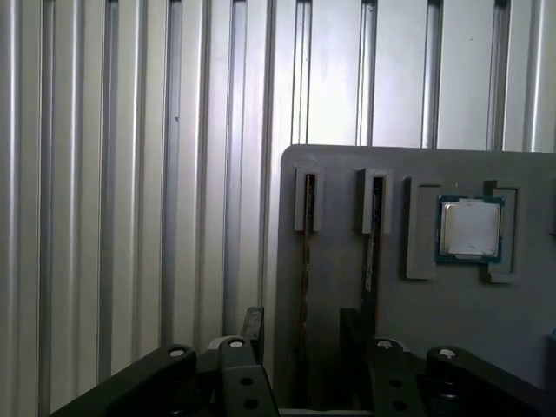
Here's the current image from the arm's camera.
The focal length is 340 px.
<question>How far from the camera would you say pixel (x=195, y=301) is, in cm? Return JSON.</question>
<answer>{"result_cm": 21}</answer>
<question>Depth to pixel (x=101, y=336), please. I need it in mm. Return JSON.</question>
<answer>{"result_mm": 218}</answer>
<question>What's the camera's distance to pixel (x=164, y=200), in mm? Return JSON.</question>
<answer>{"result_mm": 213}</answer>
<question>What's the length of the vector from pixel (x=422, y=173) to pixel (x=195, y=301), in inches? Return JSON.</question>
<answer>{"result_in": 6}</answer>
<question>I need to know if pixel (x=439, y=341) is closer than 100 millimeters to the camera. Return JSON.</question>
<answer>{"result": false}</answer>
